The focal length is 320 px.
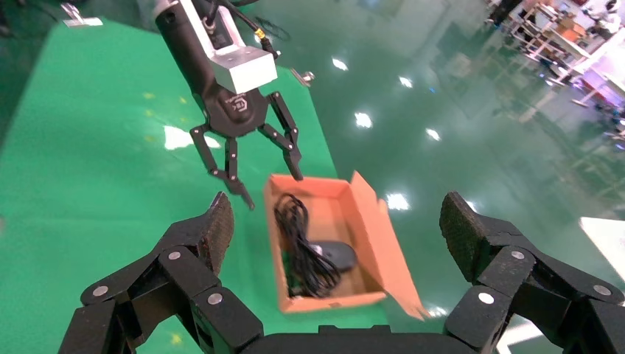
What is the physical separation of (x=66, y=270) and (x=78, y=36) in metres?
0.779

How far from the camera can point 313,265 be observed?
30.37 inches

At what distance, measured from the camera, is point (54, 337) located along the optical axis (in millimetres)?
541

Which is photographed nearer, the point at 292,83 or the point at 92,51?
the point at 92,51

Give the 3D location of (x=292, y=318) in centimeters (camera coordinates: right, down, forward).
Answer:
(-5.1, 31.6, 73.1)

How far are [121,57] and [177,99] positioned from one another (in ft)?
0.752

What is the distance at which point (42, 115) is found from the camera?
77.7 cm

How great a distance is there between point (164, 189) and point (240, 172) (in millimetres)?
218

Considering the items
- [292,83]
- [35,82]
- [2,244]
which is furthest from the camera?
[292,83]

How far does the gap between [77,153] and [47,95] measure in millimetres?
206

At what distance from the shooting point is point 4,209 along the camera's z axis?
621mm

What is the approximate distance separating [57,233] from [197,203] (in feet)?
0.938

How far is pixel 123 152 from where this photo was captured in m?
0.812

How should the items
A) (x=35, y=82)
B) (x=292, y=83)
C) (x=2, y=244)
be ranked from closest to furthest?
(x=2, y=244) < (x=35, y=82) < (x=292, y=83)

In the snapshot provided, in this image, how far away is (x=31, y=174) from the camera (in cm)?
68.2

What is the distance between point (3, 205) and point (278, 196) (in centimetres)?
57.3

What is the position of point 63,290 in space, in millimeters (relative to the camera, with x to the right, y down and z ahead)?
(-462, 203, 584)

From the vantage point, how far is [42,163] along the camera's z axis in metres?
0.706

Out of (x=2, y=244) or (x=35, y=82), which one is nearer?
(x=2, y=244)

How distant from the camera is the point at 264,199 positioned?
2.985 feet

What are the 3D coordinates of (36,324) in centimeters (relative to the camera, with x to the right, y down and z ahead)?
(-47.4, 24.4, 54.3)

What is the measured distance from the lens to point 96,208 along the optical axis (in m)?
0.698

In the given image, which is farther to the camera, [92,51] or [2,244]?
[92,51]
